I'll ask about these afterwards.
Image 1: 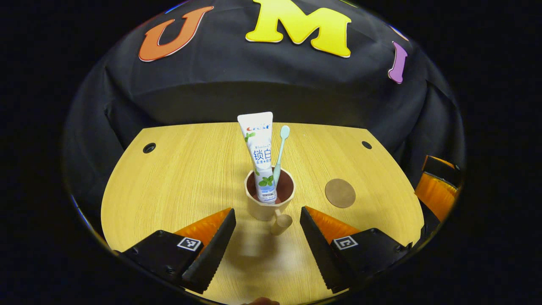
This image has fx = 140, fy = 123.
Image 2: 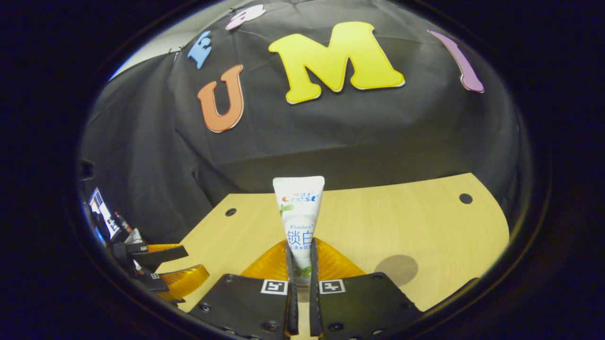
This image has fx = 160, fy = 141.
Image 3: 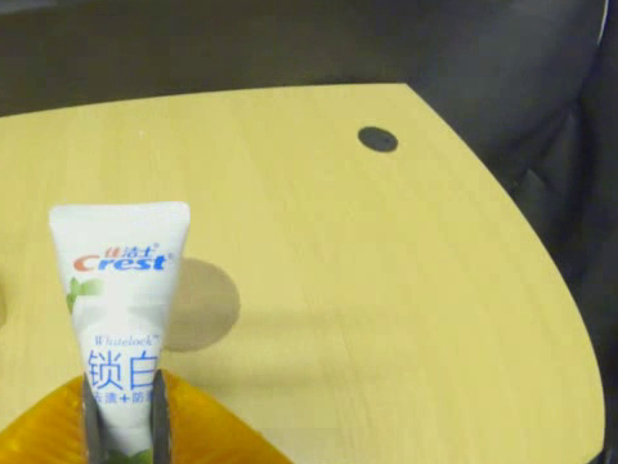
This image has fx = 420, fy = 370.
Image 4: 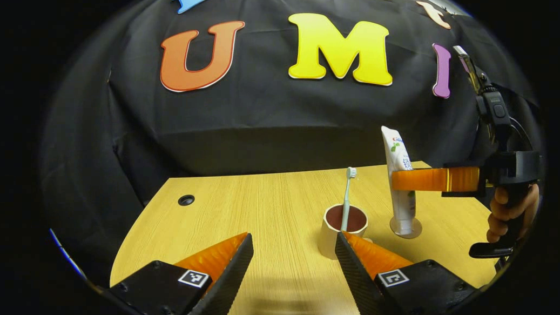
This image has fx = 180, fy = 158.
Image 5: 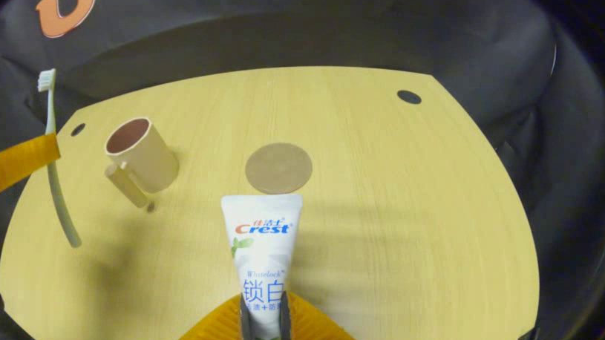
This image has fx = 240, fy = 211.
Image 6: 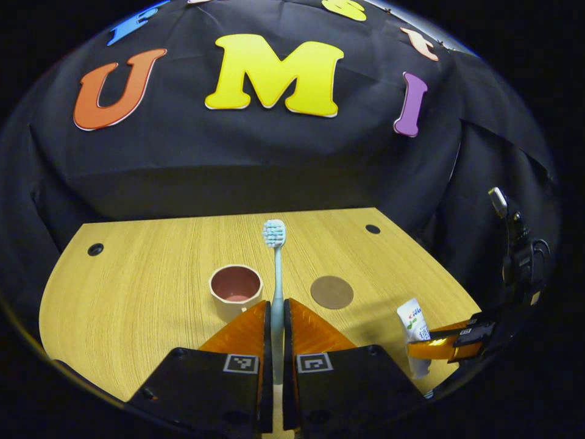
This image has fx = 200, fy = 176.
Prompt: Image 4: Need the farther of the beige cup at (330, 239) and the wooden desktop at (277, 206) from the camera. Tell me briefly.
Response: the wooden desktop

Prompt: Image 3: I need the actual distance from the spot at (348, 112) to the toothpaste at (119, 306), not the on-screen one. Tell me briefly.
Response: About 54 cm.

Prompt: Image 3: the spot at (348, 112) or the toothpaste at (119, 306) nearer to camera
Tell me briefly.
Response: The toothpaste at (119, 306), by the look of it.

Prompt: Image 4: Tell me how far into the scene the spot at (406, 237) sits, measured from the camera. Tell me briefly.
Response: Looks like 28 cm.

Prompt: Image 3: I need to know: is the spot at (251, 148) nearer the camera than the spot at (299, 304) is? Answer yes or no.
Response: No

